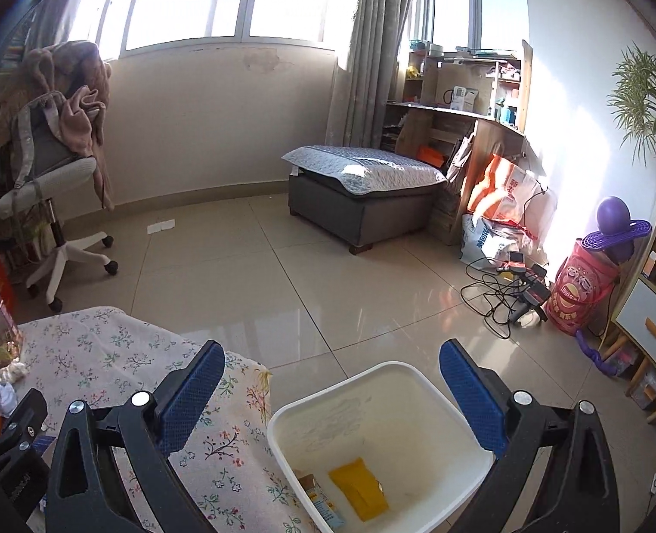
larger camera distance point (287, 493) or point (480, 178): Point (480, 178)
larger camera distance point (180, 255) or point (230, 212): Point (230, 212)
true distance point (230, 212) to point (287, 493): 142.9 centimetres
point (479, 450) distance to camera: 23.0 centimetres
range to point (244, 298): 83.8 centimetres
